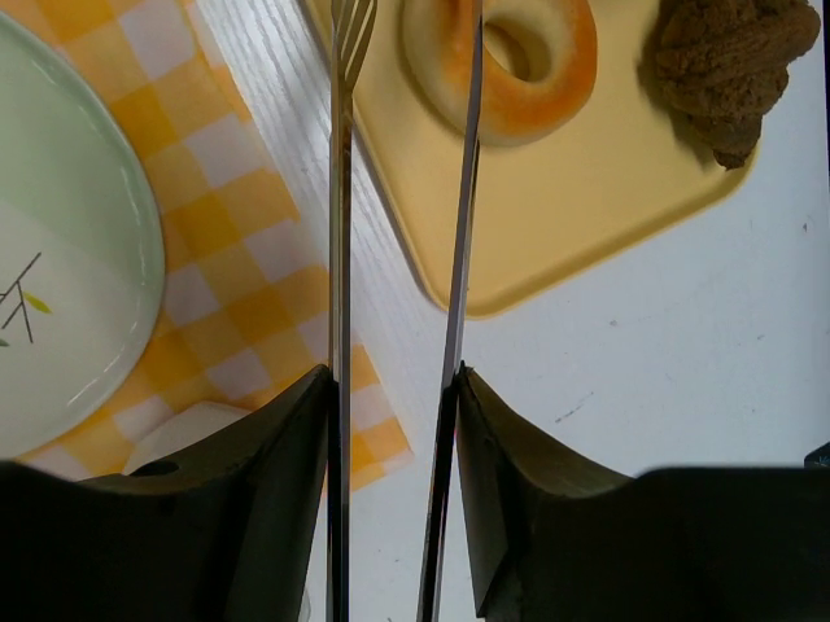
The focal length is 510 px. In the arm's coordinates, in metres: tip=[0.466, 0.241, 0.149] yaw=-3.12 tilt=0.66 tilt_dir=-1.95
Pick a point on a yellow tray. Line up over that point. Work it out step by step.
Yellow tray: pixel (572, 209)
Where the gripper would land: (336, 288)
Error right in the picture ≈ 0.137 m
Error up in the picture ≈ 0.038 m
Picture right, in the arm's axes = (cos(yaw), sin(yaw)) = (cos(-3.12), sin(-3.12)) = (-1.000, -0.022)
Picture up, in the arm's axes = (-sin(yaw), cos(yaw)) = (0.022, -1.000)
Move = error right × picture right + error up × picture up = 0.137 × (-1.000, -0.022) + 0.038 × (0.022, -1.000) = (-0.136, -0.041) m
Goal = tip + move = (0.466, 0.241) + (-0.136, -0.041) = (0.330, 0.200) m
Distance to move = √((-0.136)² + (-0.041)²) = 0.142 m
Lined up already (within 0.02 m)? 0.142 ≥ 0.02, so no
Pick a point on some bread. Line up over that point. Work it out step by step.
Bread: pixel (519, 58)
Where the gripper would land: (336, 288)
Error right in the picture ≈ 0.086 m
Error up in the picture ≈ 0.108 m
Picture right, in the arm's axes = (cos(yaw), sin(yaw)) = (cos(-3.12), sin(-3.12)) = (-1.000, -0.022)
Picture up, in the arm's axes = (-sin(yaw), cos(yaw)) = (0.022, -1.000)
Move = error right × picture right + error up × picture up = 0.086 × (-1.000, -0.022) + 0.108 × (0.022, -1.000) = (-0.084, -0.110) m
Goal = tip + move = (0.466, 0.241) + (-0.084, -0.110) = (0.382, 0.131) m
Distance to move = √((-0.084)² + (-0.110)²) = 0.138 m
Lined up already (within 0.02 m)? 0.138 ≥ 0.02, so no
